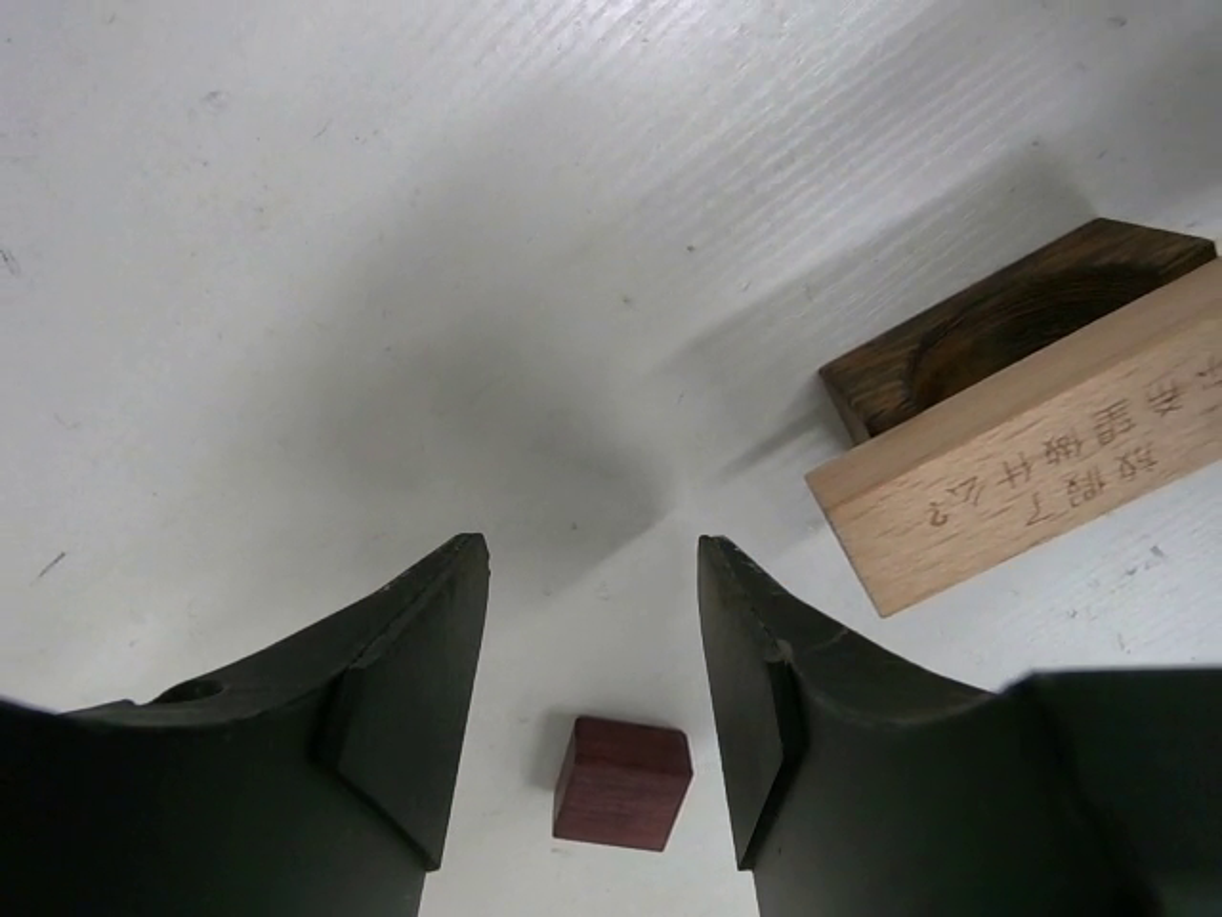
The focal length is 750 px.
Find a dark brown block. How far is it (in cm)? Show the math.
Position in the image: (625, 774)
Endpoints: (562, 775), (685, 794)
Span in the image = √((685 − 562)² + (794 − 775)²) = 124 px
Real span ≈ 3.1 cm
Depth = focal length × real span ÷ span in the image = 750 × 3.1 ÷ 124 = 18.8 cm
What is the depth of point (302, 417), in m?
0.152
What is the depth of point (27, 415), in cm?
14.9
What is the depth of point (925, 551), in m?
0.119
